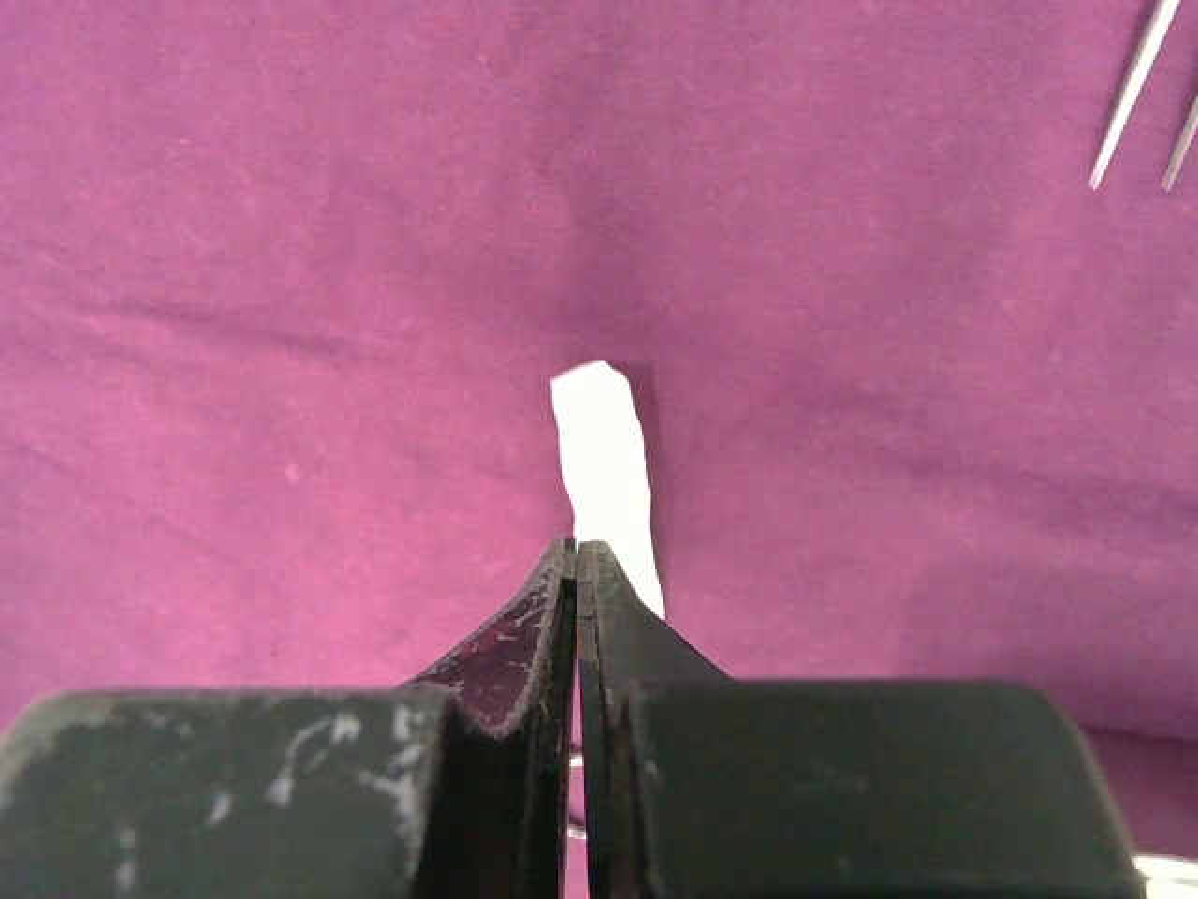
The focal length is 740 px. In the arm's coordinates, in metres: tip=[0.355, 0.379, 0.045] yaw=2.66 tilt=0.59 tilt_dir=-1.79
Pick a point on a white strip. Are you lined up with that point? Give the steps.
White strip: at (601, 441)
Spot straight below the gripper: (599, 513)
Offset right in the picture ≈ 0.001 m
Offset up in the picture ≈ 0.018 m
Picture right, in the arm's axes = (cos(yaw), sin(yaw)) = (cos(2.66), sin(2.66)) = (-0.886, 0.463)
Picture up, in the arm's axes = (-sin(yaw), cos(yaw)) = (-0.463, -0.886)
Move = offset right × picture right + offset up × picture up = 0.001 × (-0.886, 0.463) + 0.018 × (-0.463, -0.886) = (-0.009, -0.015) m
Target = tip + move = (0.355, 0.379) + (-0.009, -0.015) = (0.346, 0.364) m
Length of the move = √((-0.009)² + (-0.015)²) = 0.017 m
Lined up (within 0.02 m)? 0.017 < 0.02, so yes
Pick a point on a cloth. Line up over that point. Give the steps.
Cloth: at (313, 235)
Spot straight below the gripper: (599, 513)
Offset right in the picture ≈ -0.063 m
Offset up in the picture ≈ 0.062 m
Picture right, in the arm's axes = (cos(yaw), sin(yaw)) = (cos(2.66), sin(2.66)) = (-0.886, 0.463)
Picture up, in the arm's axes = (-sin(yaw), cos(yaw)) = (-0.463, -0.886)
Move = offset right × picture right + offset up × picture up = -0.063 × (-0.886, 0.463) + 0.062 × (-0.463, -0.886) = (0.027, -0.084) m
Target = tip + move = (0.355, 0.379) + (0.027, -0.084) = (0.382, 0.295) m
Length of the move = √(0.027² + (-0.084)²) = 0.088 m
Lined up before moving (within 0.02 m)? 0.088 ≥ 0.02, so no
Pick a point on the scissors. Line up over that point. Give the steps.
Scissors: at (1125, 113)
Spot straight below the gripper: (599, 513)
Offset right in the picture ≈ 0.094 m
Offset up in the picture ≈ 0.084 m
Picture right, in the arm's axes = (cos(yaw), sin(yaw)) = (cos(2.66), sin(2.66)) = (-0.886, 0.463)
Picture up, in the arm's axes = (-sin(yaw), cos(yaw)) = (-0.463, -0.886)
Move = offset right × picture right + offset up × picture up = 0.094 × (-0.886, 0.463) + 0.084 × (-0.463, -0.886) = (-0.122, -0.031) m
Target = tip + move = (0.355, 0.379) + (-0.122, -0.031) = (0.233, 0.348) m
Length of the move = √((-0.122)² + (-0.031)²) = 0.126 m
Lined up before moving (within 0.02 m)? 0.126 ≥ 0.02, so no
